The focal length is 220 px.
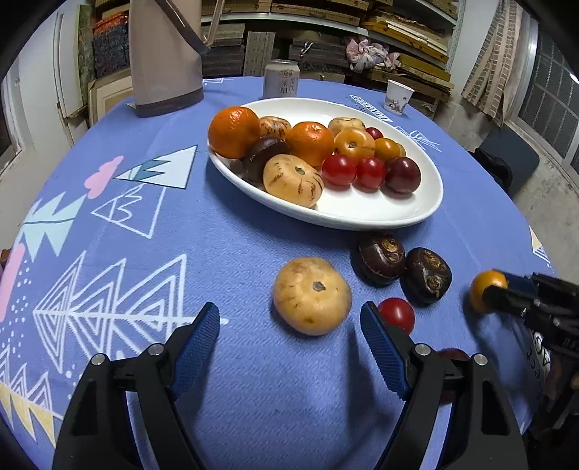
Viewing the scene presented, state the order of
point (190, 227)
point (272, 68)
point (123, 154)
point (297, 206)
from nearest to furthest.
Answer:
point (297, 206), point (190, 227), point (123, 154), point (272, 68)

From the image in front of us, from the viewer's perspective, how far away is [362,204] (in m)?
0.192

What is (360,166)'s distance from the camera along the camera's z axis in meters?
0.190

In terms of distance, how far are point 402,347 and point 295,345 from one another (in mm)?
64

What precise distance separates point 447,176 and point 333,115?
20.7 centimetres

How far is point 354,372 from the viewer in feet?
0.368

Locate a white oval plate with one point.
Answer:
(362,213)

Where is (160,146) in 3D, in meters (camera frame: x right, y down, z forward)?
(-0.172, -0.132, 0.238)

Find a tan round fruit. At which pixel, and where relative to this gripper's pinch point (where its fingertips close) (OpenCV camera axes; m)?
(312, 295), offset (0.011, -0.010, -0.021)

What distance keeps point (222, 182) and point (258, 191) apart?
0.247ft

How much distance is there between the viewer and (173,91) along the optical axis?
11.82 inches

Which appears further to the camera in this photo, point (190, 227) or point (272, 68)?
point (272, 68)

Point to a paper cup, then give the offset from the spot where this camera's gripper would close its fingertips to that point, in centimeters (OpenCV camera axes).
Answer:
(397, 97), offset (26.4, -40.3, 28.1)

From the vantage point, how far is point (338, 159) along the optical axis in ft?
0.607

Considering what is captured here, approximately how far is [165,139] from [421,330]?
36.3cm

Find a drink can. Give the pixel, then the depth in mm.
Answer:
(281,83), 316 mm

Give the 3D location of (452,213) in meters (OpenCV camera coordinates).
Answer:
(0.200, -0.040, 0.220)

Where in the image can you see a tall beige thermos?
(165, 54)

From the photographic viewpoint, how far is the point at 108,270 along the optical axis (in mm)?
129

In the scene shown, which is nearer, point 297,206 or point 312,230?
point 297,206

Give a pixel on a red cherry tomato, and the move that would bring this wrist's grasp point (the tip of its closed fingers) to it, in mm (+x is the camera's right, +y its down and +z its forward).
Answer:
(397, 313), offset (62, 5, -16)

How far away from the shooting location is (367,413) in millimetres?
96

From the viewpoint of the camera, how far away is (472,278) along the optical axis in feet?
0.535
